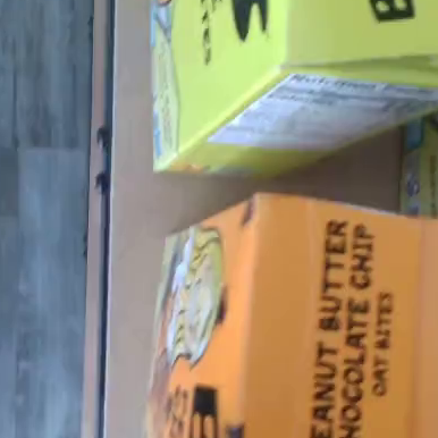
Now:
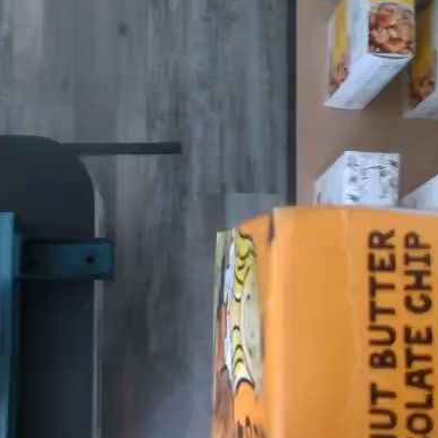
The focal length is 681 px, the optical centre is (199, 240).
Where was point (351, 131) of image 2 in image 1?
hidden
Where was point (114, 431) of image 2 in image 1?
out of view
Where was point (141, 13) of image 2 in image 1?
out of view
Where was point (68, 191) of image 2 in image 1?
out of view
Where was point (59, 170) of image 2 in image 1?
out of view
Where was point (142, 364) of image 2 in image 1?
out of view
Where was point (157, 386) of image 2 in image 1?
out of view
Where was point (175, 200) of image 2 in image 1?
out of view
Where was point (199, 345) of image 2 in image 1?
out of view
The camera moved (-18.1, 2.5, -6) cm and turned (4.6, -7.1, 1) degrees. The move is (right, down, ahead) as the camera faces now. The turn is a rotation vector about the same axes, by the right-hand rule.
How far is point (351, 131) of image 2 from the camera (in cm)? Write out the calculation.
Match in image 1: hidden, so can't triangulate
Depth ~ 103.2 cm
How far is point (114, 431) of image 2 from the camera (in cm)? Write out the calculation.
Match in image 1: out of view, so can't triangulate
Depth ~ 102.7 cm
